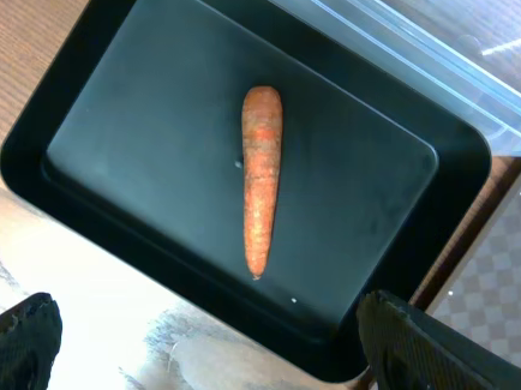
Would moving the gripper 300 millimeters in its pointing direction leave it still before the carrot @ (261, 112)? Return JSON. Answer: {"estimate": false}
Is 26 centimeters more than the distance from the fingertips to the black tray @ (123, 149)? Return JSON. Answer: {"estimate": true}
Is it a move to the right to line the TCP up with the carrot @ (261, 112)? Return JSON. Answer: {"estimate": true}
